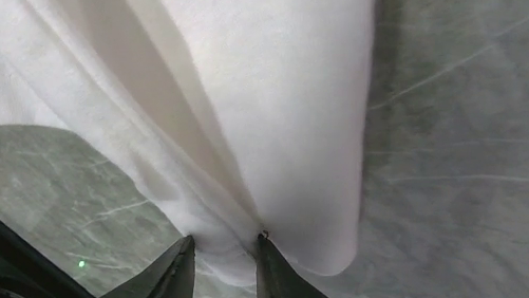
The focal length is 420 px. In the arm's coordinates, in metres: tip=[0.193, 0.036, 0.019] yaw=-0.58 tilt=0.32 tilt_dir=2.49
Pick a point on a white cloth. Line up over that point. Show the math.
White cloth: at (210, 64)
Spot straight below the gripper: (224, 245)
Offset right in the image: about -0.004 m
Offset up in the image: about 0.068 m
Image right, in the arm's axes = (cos(yaw), sin(yaw)) = (cos(-0.58), sin(-0.58)) = (0.836, -0.548)
Image up, in the arm's axes = (-sin(yaw), cos(yaw)) = (0.548, 0.836)
Move = offset right * image right + offset up * image up = -0.004 * (0.836, -0.548) + 0.068 * (0.548, 0.836) = (0.034, 0.059) m
Goal = tip + move = (0.193, 0.036) + (0.034, 0.059) = (0.227, 0.095) m
Length of the move = sqrt(0.034^2 + 0.059^2) = 0.068 m
Lined up to begin with (within 0.02 m)? 0.068 >= 0.02, so no
